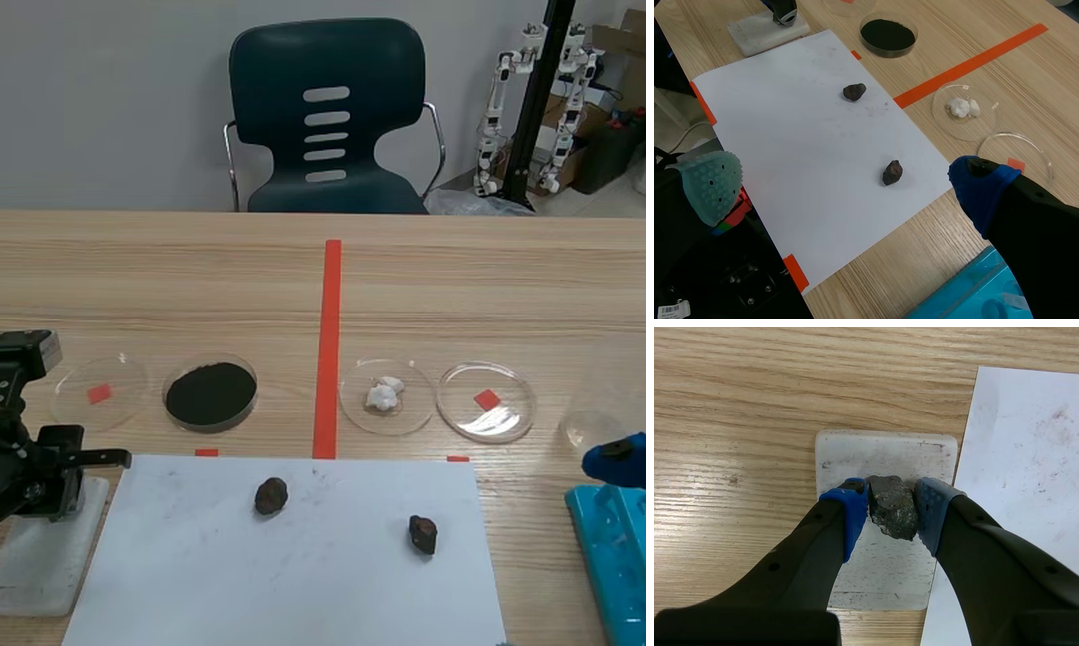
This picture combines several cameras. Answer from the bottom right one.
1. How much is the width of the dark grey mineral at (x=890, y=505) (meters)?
0.023 m
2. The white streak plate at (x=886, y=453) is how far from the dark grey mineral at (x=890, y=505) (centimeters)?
2.5 cm
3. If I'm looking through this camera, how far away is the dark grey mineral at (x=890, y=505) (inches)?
4.8 in
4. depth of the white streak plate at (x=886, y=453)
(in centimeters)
11.1 cm
